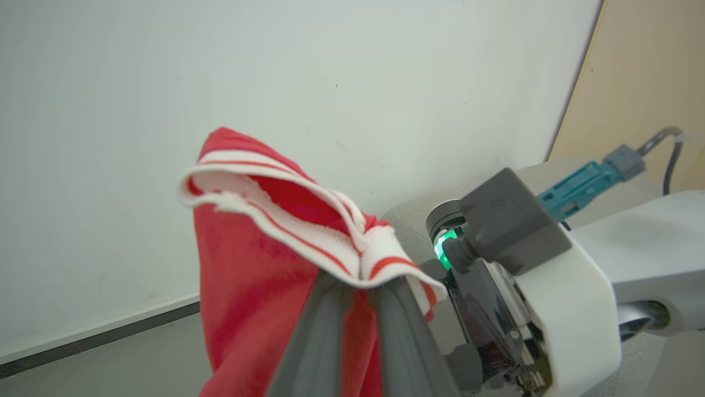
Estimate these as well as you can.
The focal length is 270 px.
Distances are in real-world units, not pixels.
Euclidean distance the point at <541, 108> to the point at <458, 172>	608 millimeters
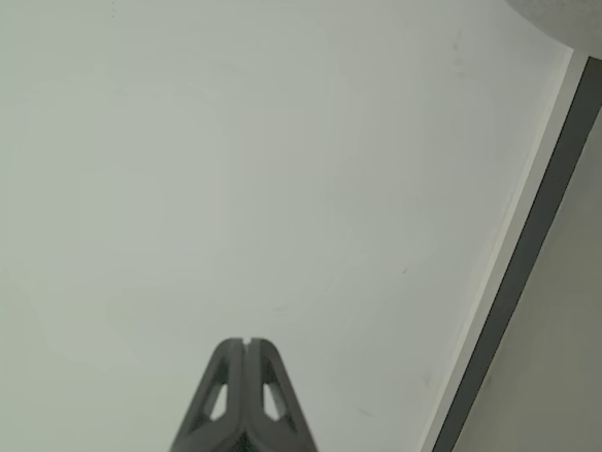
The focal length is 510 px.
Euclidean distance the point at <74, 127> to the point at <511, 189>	582 millimeters
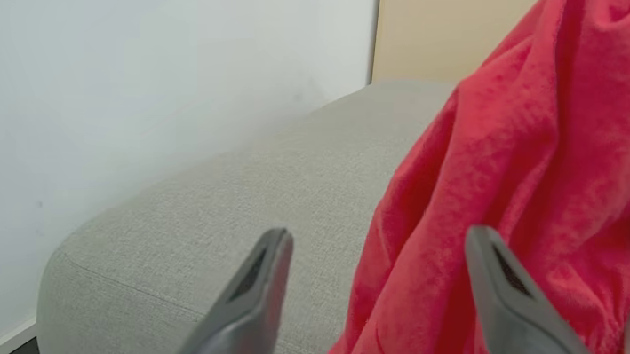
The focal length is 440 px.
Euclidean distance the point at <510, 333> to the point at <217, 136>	980 millimeters
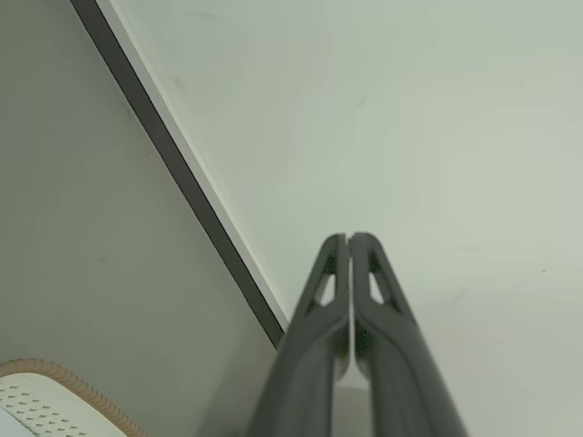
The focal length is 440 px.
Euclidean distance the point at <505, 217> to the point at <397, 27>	370 millimeters
